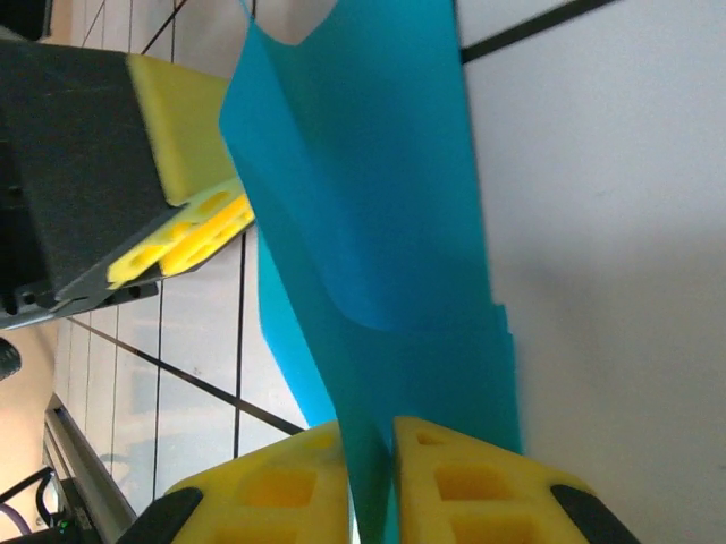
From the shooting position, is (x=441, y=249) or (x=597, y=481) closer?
(x=597, y=481)

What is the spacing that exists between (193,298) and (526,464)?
0.600 ft

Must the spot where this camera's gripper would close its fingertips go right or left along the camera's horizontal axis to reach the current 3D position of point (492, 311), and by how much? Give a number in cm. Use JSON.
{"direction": "right", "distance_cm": 2.5}

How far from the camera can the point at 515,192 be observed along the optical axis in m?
0.089

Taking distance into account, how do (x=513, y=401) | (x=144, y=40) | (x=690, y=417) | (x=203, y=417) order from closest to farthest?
(x=690, y=417) < (x=513, y=401) < (x=203, y=417) < (x=144, y=40)

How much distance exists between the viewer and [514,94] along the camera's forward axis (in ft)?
0.296

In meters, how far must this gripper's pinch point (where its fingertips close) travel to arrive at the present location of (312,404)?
0.049

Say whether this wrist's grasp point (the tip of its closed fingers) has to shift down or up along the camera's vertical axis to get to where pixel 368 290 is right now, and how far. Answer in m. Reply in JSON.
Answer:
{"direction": "up", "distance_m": 0.031}

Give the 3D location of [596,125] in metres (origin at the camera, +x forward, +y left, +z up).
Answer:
(0.078, -0.041, 0.027)

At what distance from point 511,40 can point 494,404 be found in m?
0.074

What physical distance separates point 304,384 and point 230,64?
0.467ft

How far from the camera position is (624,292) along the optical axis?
0.241 ft

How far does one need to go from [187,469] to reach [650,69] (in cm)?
23.1

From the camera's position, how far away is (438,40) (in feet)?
0.340

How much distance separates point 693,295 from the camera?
0.066 m

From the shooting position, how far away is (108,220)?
0.329 feet

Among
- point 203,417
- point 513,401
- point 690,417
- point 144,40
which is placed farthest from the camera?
point 144,40

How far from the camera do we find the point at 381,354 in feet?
0.352

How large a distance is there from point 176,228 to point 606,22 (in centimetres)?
10.1

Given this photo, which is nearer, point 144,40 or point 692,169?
point 692,169

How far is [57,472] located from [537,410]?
0.614m

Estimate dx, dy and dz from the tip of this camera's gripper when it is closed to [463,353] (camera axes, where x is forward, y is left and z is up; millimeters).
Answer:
(2, -19, 18)

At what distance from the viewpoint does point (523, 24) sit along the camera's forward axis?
0.089 meters

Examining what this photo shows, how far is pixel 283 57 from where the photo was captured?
15.0cm

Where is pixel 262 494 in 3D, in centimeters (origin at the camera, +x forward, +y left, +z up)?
(7.2, 1.6, -3.5)

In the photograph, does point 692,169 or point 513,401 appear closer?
point 692,169

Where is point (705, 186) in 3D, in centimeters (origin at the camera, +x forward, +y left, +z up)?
(6.6, -5.1, 1.3)
